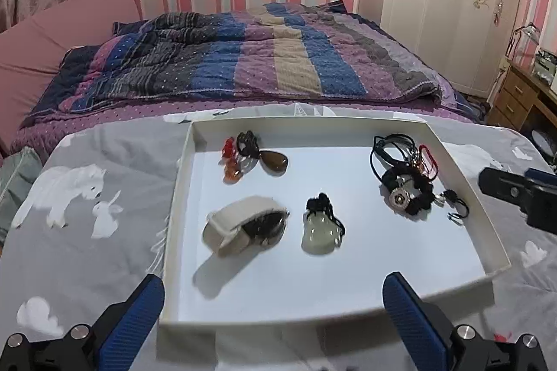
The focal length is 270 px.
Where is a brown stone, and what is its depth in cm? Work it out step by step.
Location: (274, 162)
Opposite edges: (259, 158), (287, 165)
Size in pixels = √((287 - 259)² + (165 - 158)²) = 29 px
Real size ≈ 3.4 cm
Distance from the camera = focal length × real size / size in pixels = 270 × 3.4 / 29 = 31.7 cm
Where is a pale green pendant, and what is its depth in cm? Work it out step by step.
Location: (317, 236)
Opposite edges: (322, 254), (325, 194)
Size in pixels = √((325 - 322)² + (254 - 194)²) = 60 px
Real size ≈ 5.8 cm
Distance from the camera = focal length × real size / size in pixels = 270 × 5.8 / 60 = 26.1 cm
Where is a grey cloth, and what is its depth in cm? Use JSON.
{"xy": [90, 272], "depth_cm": 21.3}
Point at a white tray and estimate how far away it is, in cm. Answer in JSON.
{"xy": [471, 203], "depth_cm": 25.3}
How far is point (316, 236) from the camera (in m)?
0.24
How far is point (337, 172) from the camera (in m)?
0.31
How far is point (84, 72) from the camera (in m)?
1.02
